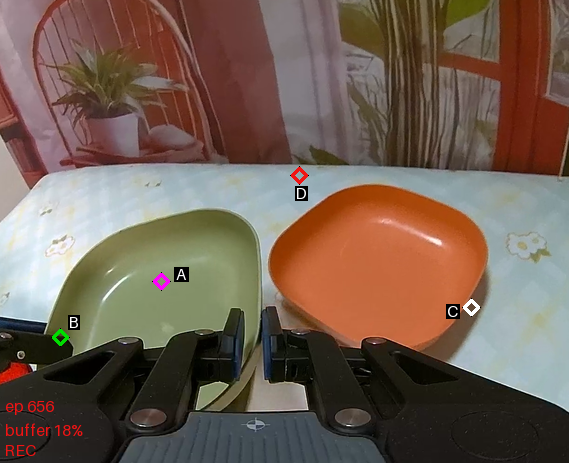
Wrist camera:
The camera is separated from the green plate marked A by 19 centimetres.
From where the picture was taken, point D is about 39 centimetres away.
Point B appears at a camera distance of 16 centimetres.
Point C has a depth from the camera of 22 centimetres.
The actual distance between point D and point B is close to 30 centimetres.
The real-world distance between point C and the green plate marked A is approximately 21 centimetres.
